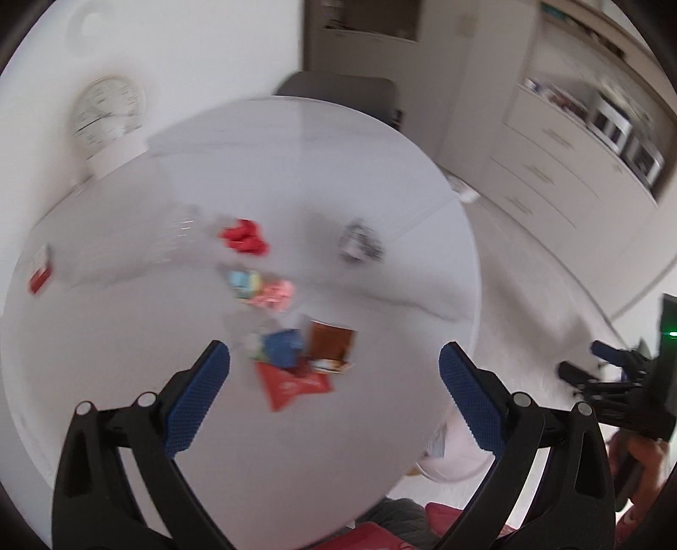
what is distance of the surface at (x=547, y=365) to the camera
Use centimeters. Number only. 101.2
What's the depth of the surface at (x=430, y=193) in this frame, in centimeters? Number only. 48.2
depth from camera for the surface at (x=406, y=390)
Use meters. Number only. 0.278
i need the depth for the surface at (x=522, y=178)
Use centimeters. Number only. 134.7
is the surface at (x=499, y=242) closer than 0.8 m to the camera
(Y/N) N
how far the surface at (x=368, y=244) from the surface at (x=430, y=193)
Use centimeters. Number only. 24.2
